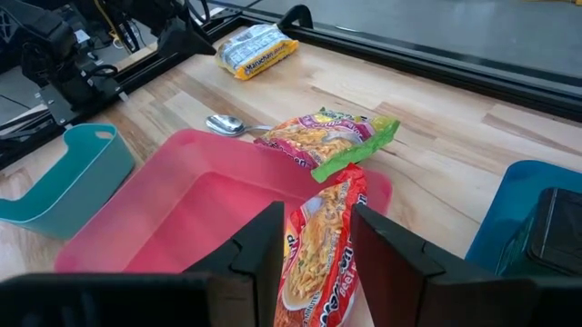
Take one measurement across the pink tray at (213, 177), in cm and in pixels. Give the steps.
Actual size ~ 22.7 cm
Opposite edges: (55, 268), (276, 149)
Size in pixels = sqrt((276 - 55)**2 + (268 - 149)**2) = 251 px
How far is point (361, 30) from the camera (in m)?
2.380
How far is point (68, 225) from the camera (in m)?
0.344
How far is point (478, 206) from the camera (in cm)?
28.2
